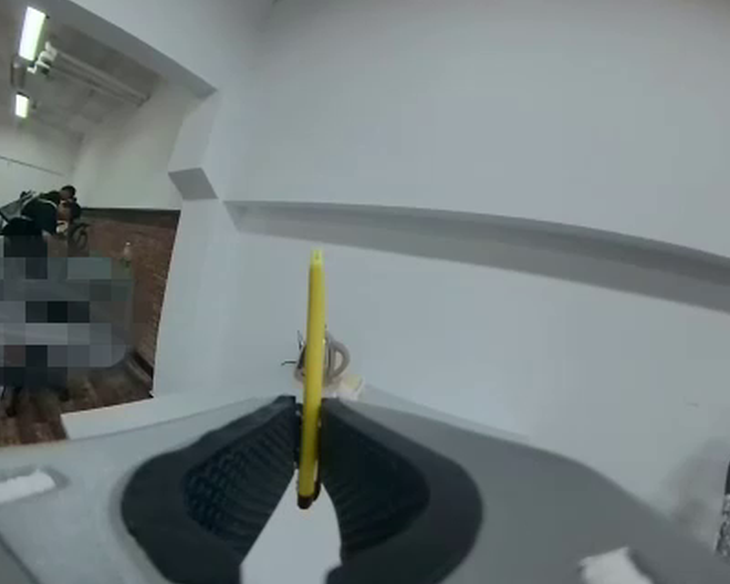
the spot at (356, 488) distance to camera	8.8cm
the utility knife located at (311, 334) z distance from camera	10.9cm
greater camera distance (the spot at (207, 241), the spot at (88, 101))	the spot at (88, 101)
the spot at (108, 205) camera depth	200.2cm
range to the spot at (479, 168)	79.4cm
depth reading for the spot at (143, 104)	190.7cm
